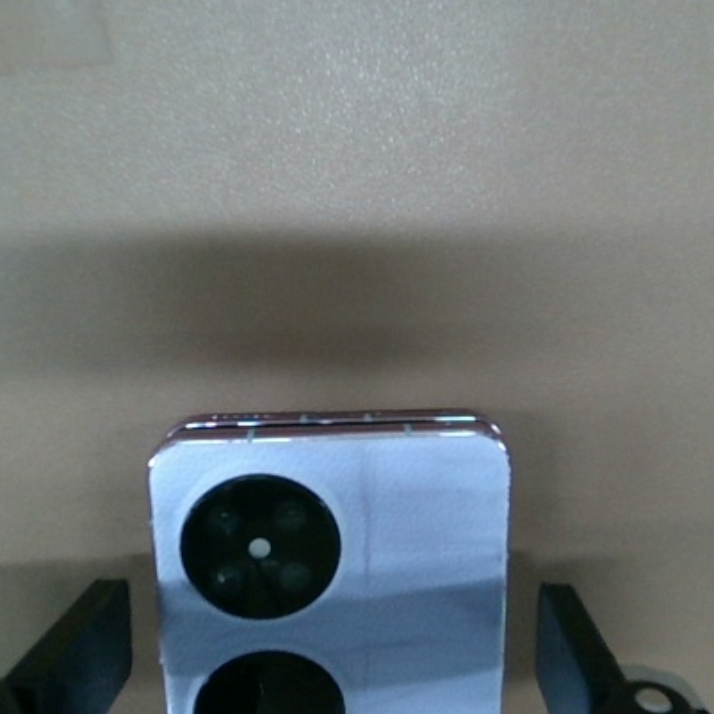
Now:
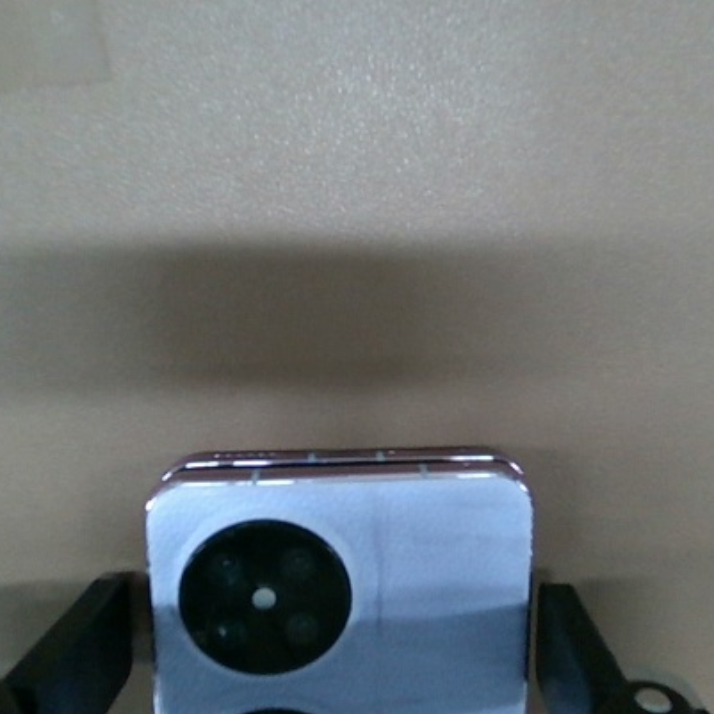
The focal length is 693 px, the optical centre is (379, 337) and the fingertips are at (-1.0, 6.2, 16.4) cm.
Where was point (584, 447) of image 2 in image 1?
[562, 412]
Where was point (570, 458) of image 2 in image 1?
[548, 422]
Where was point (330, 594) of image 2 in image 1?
[321, 544]
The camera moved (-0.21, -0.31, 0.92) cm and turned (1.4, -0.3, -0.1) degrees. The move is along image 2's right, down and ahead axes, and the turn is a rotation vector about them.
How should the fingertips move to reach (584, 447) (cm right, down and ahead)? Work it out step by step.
In image 1: (562, 412)
Lens distortion: small, but the point shifts too little to triangulate reliably
Estimated depth ≈ 14.5 cm
Right of the camera = (x - centre x) * depth / focal length = (584 - 379) * 14.5 / 693 = 4.3 cm
Down from the camera = (y - centre y) * depth / focal length = (447 - 337) * 14.5 / 693 = 2.3 cm
From the fingertips = (right, down, depth) - fingertips = (4.3, 2.3, 14.5) - (-1.0, 6.2, 16.4) = (5.3, -3.9, -1.9) cm
Is that point where the fingertips would close? no
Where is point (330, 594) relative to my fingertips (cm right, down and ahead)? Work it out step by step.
In image 1: (321, 544)
Lens distortion: small
With the camera's turn undone = (321, 544) rotated by (-1.4, 0.3, 0.1) degrees = (324, 562)
Disparity in y = 562 - 594 = -32 px
Pixels from centre = 562 - 337 = 225 px
Depth = (focal length * move down - pixels from centre * move ahead) / disparity = (693 * (-0.31) - 225 * 0.92) / (-32) = (-214.83 - 207) / (-32) = -421.83 / (-32) = 13.2 cm
Right of the camera = (x - centre x) * depth / focal length = (330 - 379) * 13.2 / 693 = -0.9 cm
Down from the camera = (y - centre y) * depth / focal length = (594 - 337) * 13.2 / 693 = 4.9 cm
From the fingertips = (right, down, depth) - fingertips = (-0.9, 4.9, 13.2) - (-1.0, 6.2, 16.4) = (0.1, -1.3, -3.2) cm
Is that point where the fingertips would close? maybe
